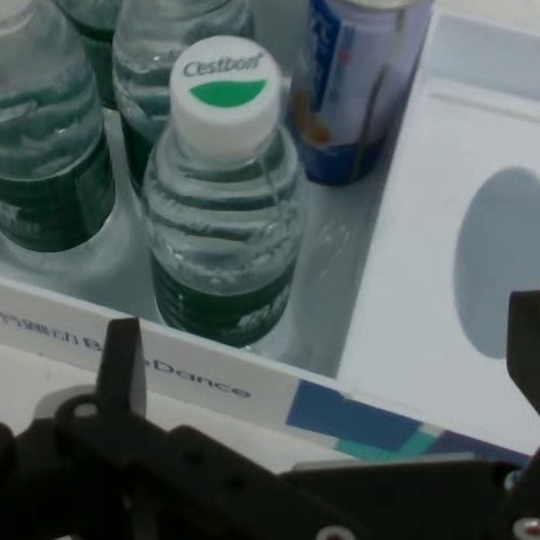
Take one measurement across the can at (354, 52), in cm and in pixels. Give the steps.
Actual span ~ 4.9 cm
Opposite edges: (304, 44), (417, 62)
Span in pixels = sqrt((417 - 304)**2 + (62 - 44)**2) = 114 px
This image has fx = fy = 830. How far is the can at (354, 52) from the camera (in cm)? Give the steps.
Depth = focal length * actual span / span in pixels = 830 * 4.9 / 114 = 35.7 cm
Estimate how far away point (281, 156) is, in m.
0.261
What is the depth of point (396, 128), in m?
0.381
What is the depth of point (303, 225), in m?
0.301
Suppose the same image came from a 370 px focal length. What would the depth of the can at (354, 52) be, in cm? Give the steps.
Depth = focal length * actual span / span in pixels = 370 * 4.9 / 114 = 15.9 cm
